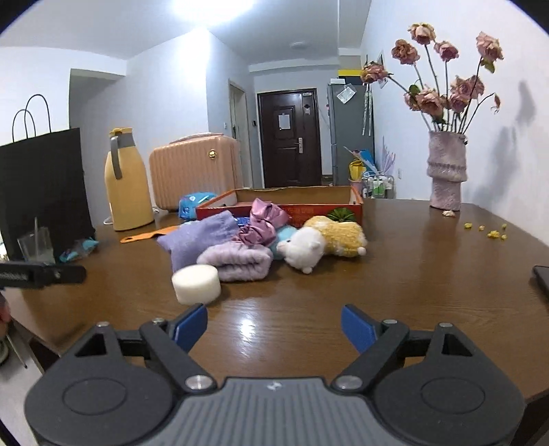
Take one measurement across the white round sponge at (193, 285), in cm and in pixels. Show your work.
Physical size ~ 5.8 cm
Edge pixels: (174, 289), (220, 280)
Apparent size = sqrt((220 - 174)**2 + (289 - 280)**2) = 47 px
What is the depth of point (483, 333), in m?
0.191
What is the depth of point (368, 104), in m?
2.726
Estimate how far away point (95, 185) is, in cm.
337.2
